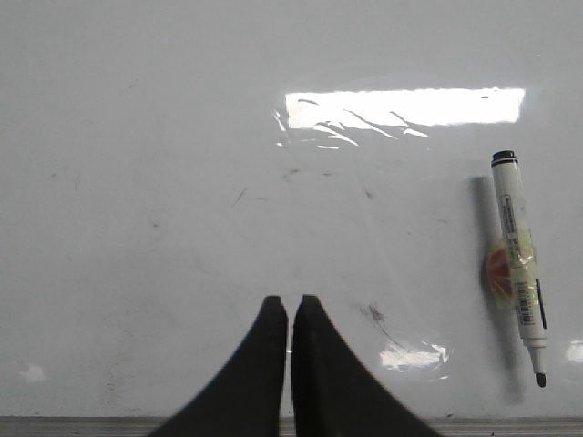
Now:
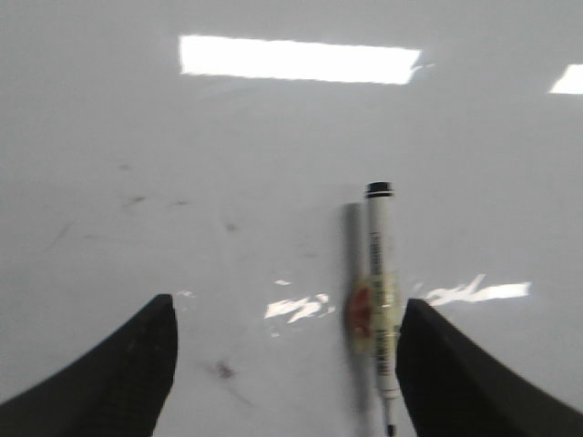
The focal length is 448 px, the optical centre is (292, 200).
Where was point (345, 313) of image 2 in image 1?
[482, 274]
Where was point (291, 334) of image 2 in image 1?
[433, 288]
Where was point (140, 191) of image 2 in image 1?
[297, 166]
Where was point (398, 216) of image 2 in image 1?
[526, 186]
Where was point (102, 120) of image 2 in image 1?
[267, 114]
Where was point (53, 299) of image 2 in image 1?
[236, 247]
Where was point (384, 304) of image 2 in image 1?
[522, 258]
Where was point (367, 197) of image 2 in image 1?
[493, 165]
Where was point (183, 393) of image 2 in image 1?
[340, 331]
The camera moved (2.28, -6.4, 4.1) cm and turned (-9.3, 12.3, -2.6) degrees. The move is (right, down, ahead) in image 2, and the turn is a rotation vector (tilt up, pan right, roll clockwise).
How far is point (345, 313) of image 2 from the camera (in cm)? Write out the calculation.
In image 1: (482, 274)
Lens distortion: small
With the camera's turn undone = (482, 274) rotated by (9.3, -12.3, 2.6) degrees = (373, 204)
Shift in y = 204 - 313 = -109 px
Pixels from centre = 204 - 200 = 4 px
Depth = (focal length × move down - pixels from centre × move ahead) / shift = (448 × (-6.4) - 4 × 4.1) / (-109) = (-2867.2 - 16.4) / (-109) = -2883.6 / (-109) = 26.5 cm
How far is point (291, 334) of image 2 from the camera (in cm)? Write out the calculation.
In image 1: (433, 288)
Lens distortion: small
With the camera's turn undone = (433, 288) rotated by (9.3, -12.3, 2.6) degrees = (329, 216)
Shift in y = 216 - 334 = -118 px
Pixels from centre = 216 - 200 = 16 px
Depth = (focal length × move down - pixels from centre × move ahead) / shift = (448 × (-6.4) - 16 × 4.1) / (-118) = (-2867.2 - 65.6) / (-118) = -2932.8 / (-118) = 24.9 cm
